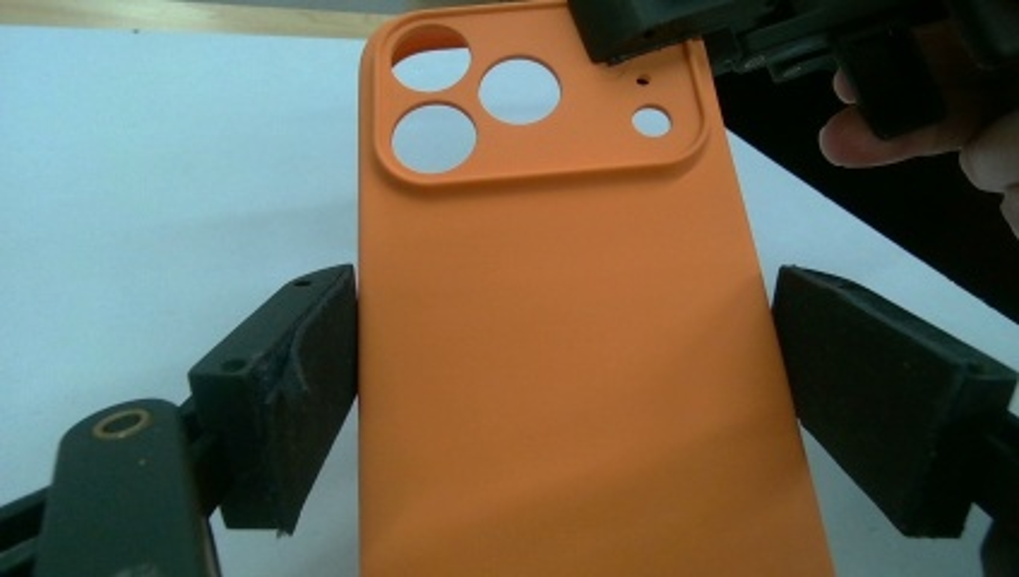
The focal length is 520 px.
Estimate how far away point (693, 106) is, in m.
0.095
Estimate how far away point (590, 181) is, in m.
0.091
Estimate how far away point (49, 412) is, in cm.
13.8
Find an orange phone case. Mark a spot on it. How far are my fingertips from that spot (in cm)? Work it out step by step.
Where the fingertips would meet: pixel (556, 318), depth ≈ 11.2 cm
Orange phone case: pixel (582, 450), depth ≈ 7.6 cm
Forward = object depth − fingertip depth = 7.6 − 11.2 = -3.6 cm
Right of the fingertips ≈ 0.0 cm
Down from the fingertips ≈ 1.7 cm
Straight-line distance = √(forward² + right² + down²) = √((-3.6)² + 0.0² + 1.7²) = 4.0 cm
